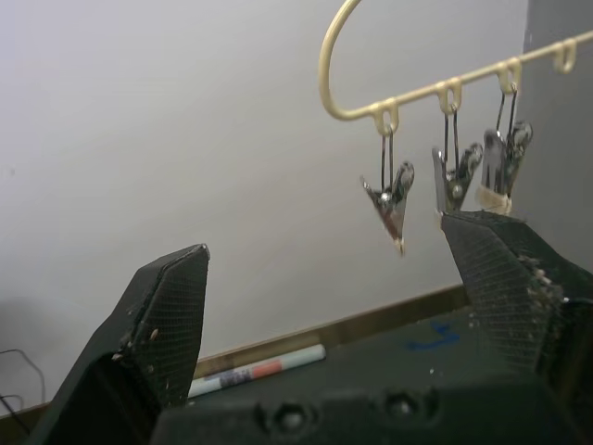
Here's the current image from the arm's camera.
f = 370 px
Is the spot at x=11, y=197 out past 1.9 meters from the camera?
A) Yes
B) No
B)
Is the spot at x=17, y=133 out past 2 meters from the camera?
A) No
B) Yes
A)
Is the spot at x=262, y=383 out past 3 meters from the camera?
A) Yes
B) No
B)
Is the spot at x=145, y=411 out past 0.03 meters from the camera?
A) Yes
B) No
A)
Is the spot at x=307, y=364 out past 2 meters from the camera?
A) No
B) Yes
A)
Is the spot at x=285, y=344 out past 0.6 meters from the camera?
A) No
B) Yes
B)
In three-dimensional space, how far apart are the spot at x=285, y=344 and the spot at x=17, y=133?
A) 1.856 meters
B) 0.852 meters
B)
